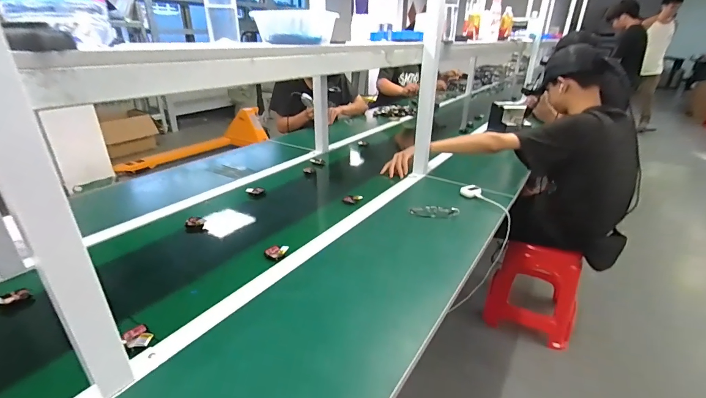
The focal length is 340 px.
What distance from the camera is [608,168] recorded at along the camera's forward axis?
1114 mm

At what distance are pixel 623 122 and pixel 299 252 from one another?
3.495ft

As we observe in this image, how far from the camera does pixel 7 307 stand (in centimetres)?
58.9

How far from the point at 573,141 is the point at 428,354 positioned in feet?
2.785

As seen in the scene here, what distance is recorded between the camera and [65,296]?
366 mm

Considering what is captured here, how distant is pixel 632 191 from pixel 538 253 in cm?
38.1

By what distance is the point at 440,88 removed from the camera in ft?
7.691

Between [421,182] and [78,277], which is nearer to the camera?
[78,277]

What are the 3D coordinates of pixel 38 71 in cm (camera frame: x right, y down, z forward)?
(-31.4, -12.7, 34.1)

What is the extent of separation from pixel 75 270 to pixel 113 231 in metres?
0.502

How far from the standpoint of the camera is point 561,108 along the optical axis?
117.6 cm

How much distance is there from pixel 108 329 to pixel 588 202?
133.8 cm

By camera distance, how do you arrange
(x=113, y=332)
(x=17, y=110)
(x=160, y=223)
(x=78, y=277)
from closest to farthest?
(x=17, y=110), (x=78, y=277), (x=113, y=332), (x=160, y=223)

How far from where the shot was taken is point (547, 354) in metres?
1.270

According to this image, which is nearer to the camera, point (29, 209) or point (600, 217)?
point (29, 209)

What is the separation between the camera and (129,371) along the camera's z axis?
1.493 ft

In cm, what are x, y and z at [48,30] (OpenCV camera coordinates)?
(-30.5, -16.9, 34.2)

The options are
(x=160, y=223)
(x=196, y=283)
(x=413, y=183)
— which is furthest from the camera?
(x=413, y=183)

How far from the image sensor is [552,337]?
1.275 meters

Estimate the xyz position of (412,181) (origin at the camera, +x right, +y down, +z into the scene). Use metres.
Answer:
(0.187, -0.055, 1.071)

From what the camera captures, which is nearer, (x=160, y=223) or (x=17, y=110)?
(x=17, y=110)

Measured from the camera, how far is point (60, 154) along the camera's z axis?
7.231 feet

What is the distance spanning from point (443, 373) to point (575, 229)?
684mm
